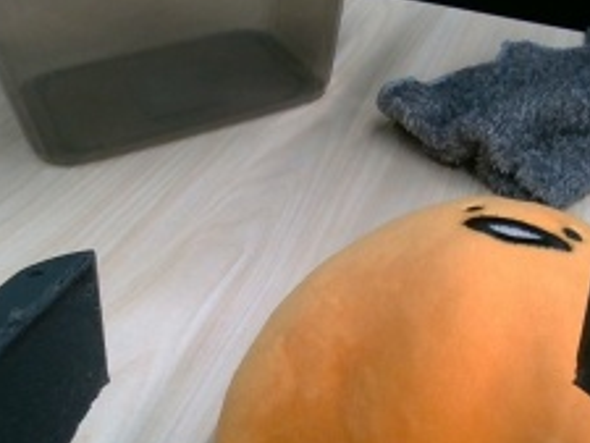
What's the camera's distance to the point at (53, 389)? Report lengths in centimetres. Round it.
Around 8 centimetres.
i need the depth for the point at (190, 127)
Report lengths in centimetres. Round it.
I'd estimate 35 centimetres.
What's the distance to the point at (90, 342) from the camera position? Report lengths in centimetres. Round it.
It's roughly 9 centimetres from the lens.
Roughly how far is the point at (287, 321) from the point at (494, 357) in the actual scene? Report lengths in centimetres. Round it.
Estimated: 6 centimetres.
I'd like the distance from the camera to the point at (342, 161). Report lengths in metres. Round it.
It's 0.34 metres away.
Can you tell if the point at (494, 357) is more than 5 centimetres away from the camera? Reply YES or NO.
YES
